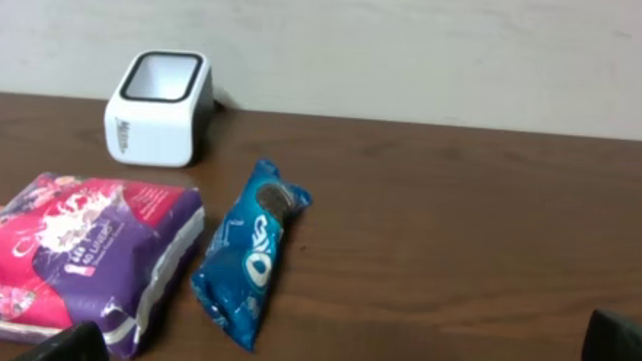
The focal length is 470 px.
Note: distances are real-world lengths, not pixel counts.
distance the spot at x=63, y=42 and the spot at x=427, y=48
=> roughly 0.449 m
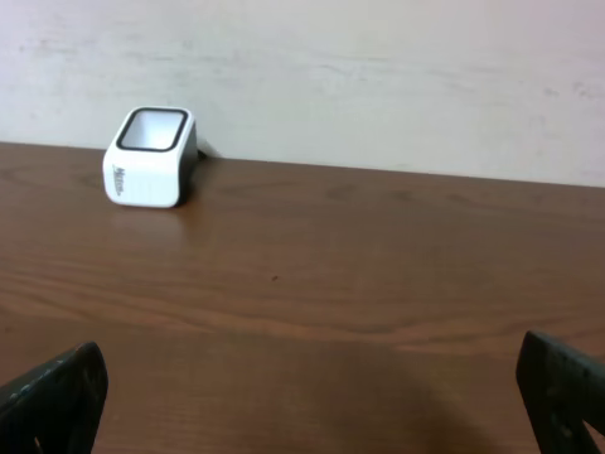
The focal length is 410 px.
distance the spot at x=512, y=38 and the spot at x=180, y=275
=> roughly 0.478 m
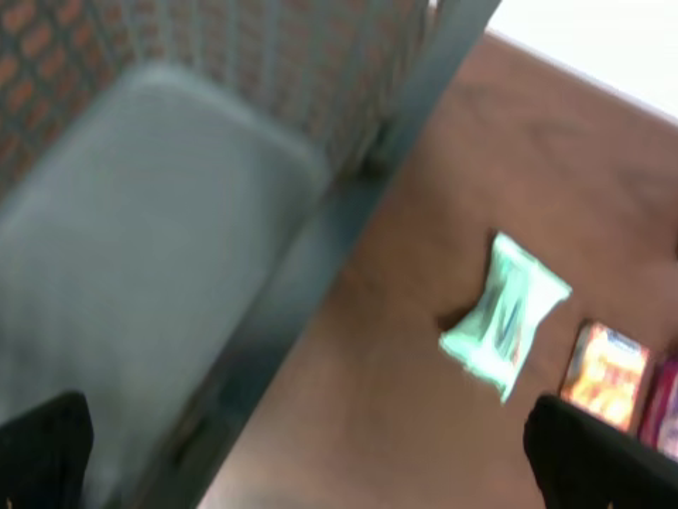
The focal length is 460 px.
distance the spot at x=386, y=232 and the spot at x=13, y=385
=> roughly 0.344 m
